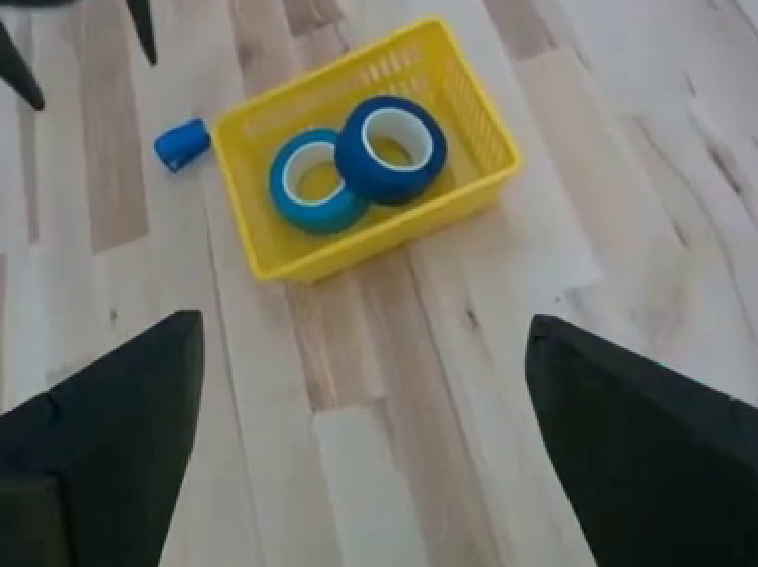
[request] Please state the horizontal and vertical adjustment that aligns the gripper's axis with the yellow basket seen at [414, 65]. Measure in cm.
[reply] Right by 5.6 centimetres, up by 0.7 centimetres
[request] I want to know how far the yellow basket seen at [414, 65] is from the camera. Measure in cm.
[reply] 40.0 centimetres
